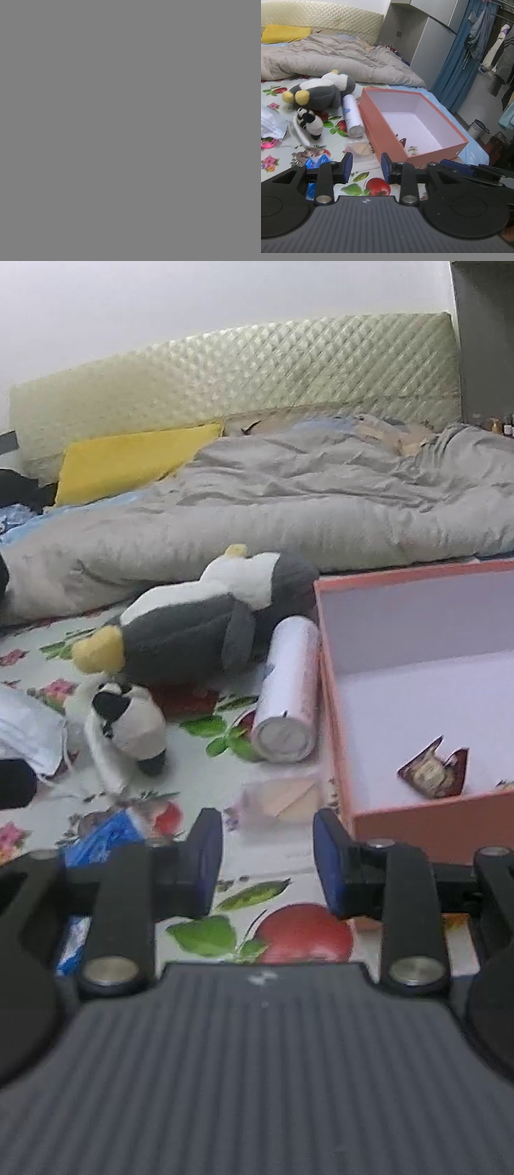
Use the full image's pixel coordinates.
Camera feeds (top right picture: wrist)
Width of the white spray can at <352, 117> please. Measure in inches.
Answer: 2.4 inches
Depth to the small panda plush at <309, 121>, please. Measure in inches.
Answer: 15.6 inches
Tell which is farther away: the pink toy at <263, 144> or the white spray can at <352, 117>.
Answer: The white spray can
